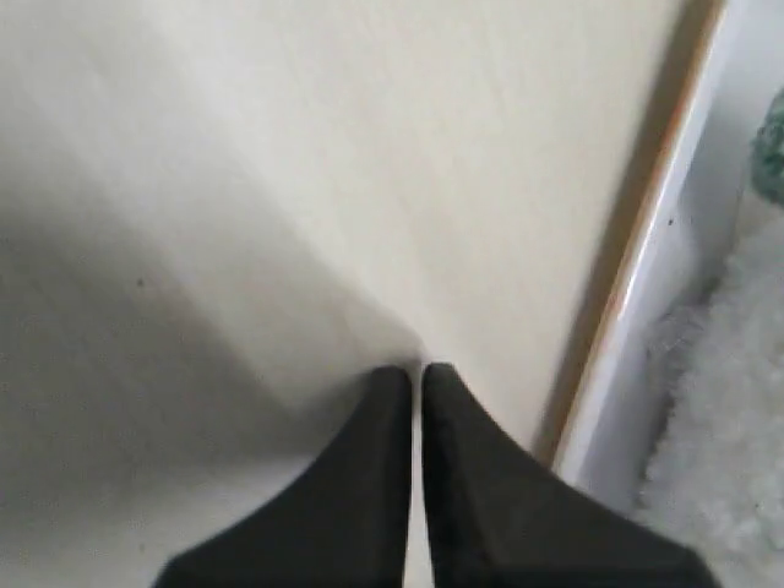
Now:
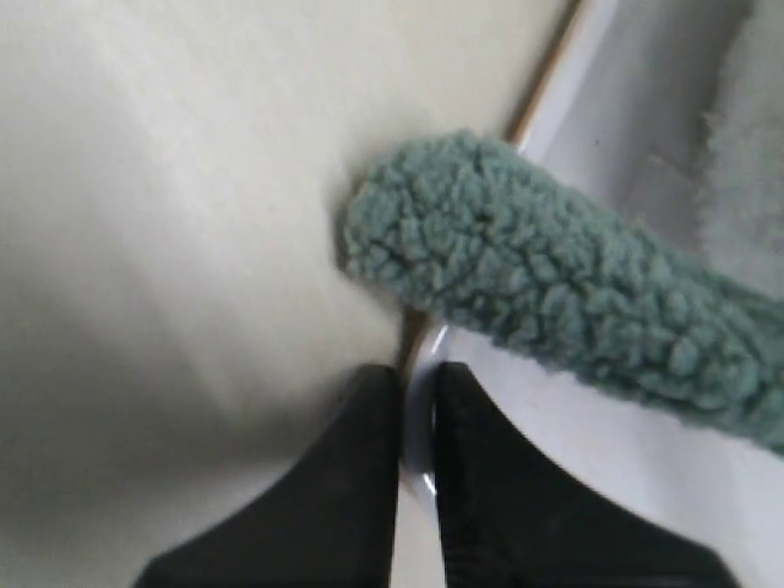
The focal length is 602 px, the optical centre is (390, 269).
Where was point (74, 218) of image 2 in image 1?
out of view
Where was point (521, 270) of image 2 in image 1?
out of view
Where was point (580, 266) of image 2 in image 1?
out of view
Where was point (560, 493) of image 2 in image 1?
on the gripper
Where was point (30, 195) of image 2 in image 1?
out of view
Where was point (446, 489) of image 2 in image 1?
on the gripper
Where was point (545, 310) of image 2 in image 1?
out of view
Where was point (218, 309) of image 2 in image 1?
out of view
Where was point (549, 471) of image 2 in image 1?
on the gripper
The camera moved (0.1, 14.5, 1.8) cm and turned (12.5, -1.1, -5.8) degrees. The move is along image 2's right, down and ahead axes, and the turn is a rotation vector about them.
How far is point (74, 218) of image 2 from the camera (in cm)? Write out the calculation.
In image 1: out of view, so can't triangulate
Estimated depth ≈ 9.1 cm
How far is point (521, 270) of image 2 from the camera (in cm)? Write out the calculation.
In image 1: out of view, so can't triangulate
Estimated depth ≈ 9.1 cm
